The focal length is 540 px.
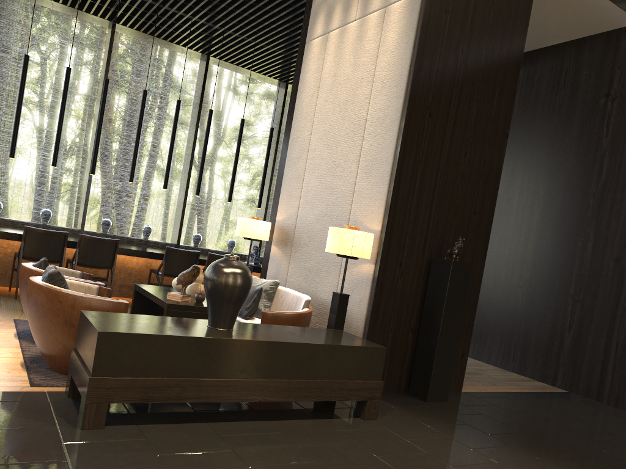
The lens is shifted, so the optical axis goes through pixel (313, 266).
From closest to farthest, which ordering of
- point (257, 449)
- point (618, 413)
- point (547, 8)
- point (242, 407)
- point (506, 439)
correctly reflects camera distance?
point (257, 449) < point (242, 407) < point (506, 439) < point (618, 413) < point (547, 8)

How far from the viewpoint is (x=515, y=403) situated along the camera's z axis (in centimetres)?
507

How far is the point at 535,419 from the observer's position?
181 inches

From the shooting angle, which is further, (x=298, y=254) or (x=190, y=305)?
(x=298, y=254)

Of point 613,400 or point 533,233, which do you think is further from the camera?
point 533,233

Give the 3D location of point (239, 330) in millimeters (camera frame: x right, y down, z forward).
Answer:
(-474, 414, 3485)

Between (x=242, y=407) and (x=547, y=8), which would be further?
(x=547, y=8)

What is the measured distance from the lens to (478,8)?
4702 millimetres

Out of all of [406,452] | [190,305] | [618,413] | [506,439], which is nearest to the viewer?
[406,452]

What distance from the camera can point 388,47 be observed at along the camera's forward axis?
4.78 m

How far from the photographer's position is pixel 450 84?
464 cm

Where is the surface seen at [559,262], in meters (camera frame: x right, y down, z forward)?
(2.93, -0.05, 6.43)

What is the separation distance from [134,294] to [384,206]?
2.41 m

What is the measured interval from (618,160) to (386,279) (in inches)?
133

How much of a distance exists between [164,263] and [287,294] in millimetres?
2406

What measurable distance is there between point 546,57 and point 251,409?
6015 mm

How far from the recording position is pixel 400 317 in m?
4.66

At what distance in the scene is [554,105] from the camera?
676cm

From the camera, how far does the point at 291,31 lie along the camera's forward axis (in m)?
7.37

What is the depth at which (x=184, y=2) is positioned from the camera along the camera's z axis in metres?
7.07

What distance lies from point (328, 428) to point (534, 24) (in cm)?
553

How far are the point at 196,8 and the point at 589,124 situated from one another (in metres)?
5.08

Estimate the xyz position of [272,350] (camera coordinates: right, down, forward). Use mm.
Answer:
(-250, 519, 3328)
